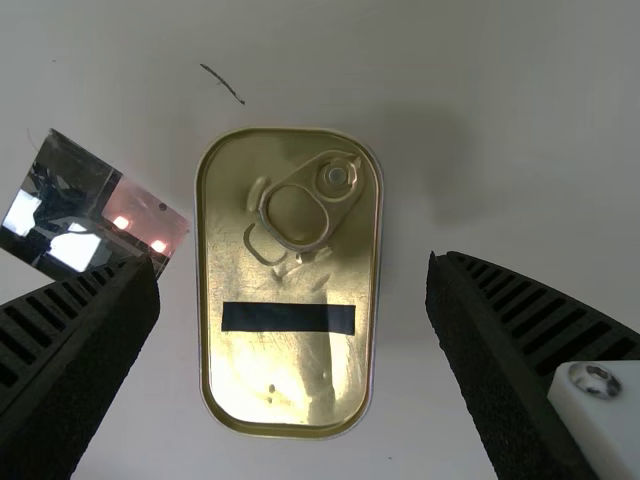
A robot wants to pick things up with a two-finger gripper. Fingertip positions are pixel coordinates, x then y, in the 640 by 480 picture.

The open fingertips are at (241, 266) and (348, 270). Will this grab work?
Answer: No

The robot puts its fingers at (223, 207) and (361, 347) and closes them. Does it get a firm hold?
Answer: No

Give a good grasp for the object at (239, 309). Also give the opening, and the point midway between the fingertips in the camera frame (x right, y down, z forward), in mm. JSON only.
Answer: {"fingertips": [[191, 265], [401, 271]], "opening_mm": 79, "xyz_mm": [-10, 11, 148]}

